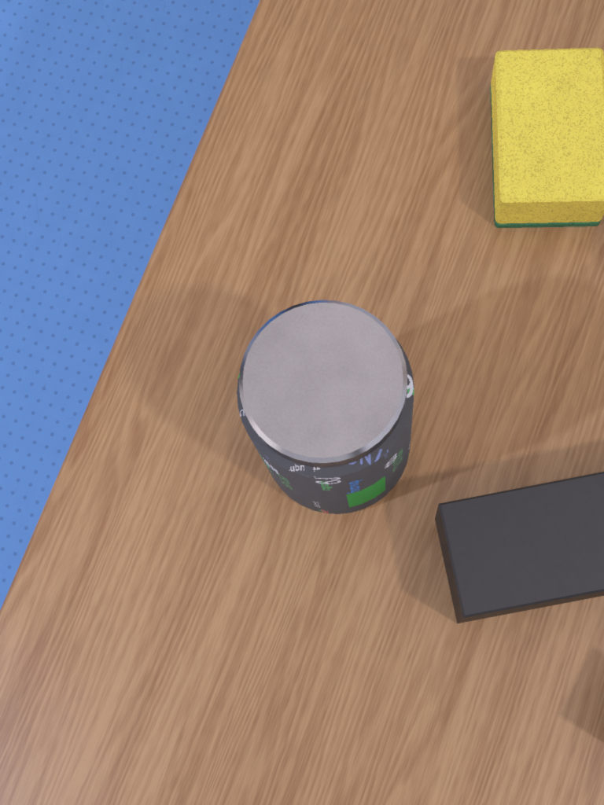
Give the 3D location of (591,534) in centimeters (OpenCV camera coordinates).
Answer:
(14.4, 6.6, 57.3)

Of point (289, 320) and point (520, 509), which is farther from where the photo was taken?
point (520, 509)

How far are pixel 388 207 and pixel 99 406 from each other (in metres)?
0.207

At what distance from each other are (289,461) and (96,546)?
175mm

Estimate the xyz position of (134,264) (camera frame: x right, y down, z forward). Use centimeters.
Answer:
(-23.6, -19.4, 161.7)

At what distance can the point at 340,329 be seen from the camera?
52.0 centimetres

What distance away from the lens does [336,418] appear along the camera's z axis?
20.08 inches

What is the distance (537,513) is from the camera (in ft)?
1.895

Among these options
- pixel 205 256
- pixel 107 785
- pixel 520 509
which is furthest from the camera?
pixel 205 256

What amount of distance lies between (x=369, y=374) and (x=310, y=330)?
3.4 centimetres

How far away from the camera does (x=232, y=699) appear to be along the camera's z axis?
623mm

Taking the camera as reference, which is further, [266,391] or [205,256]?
[205,256]

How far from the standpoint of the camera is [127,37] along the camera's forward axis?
1704mm

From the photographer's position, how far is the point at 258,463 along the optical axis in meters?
0.653

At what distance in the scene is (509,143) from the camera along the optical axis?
645mm

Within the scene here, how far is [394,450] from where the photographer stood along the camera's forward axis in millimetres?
539

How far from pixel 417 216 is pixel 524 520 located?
204mm
